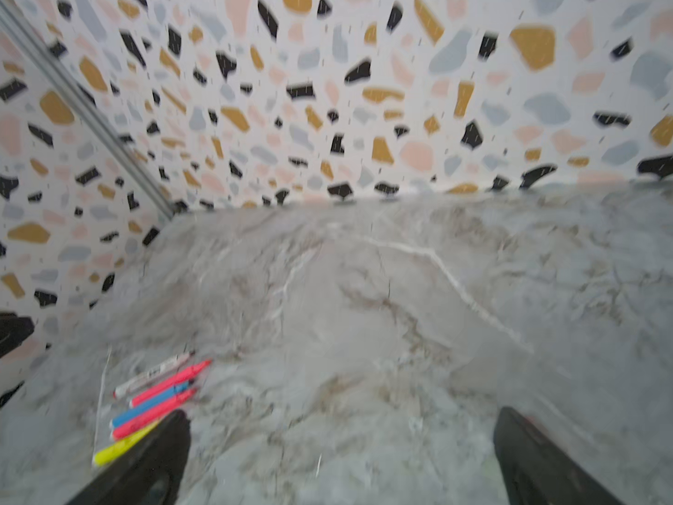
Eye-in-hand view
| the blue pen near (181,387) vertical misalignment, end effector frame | 10.6 inches down |
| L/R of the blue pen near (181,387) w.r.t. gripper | left |
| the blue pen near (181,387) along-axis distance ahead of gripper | 9.6 inches |
